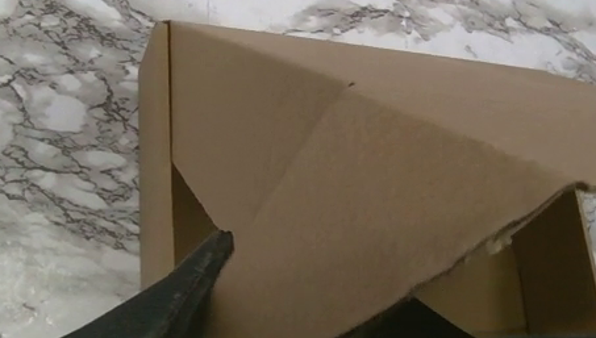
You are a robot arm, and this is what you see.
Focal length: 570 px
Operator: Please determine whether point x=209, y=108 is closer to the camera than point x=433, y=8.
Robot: yes
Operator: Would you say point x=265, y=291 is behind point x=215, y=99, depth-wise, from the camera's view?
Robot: no
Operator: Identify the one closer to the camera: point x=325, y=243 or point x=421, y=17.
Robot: point x=325, y=243
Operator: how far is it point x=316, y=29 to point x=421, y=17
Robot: around 9.4 centimetres
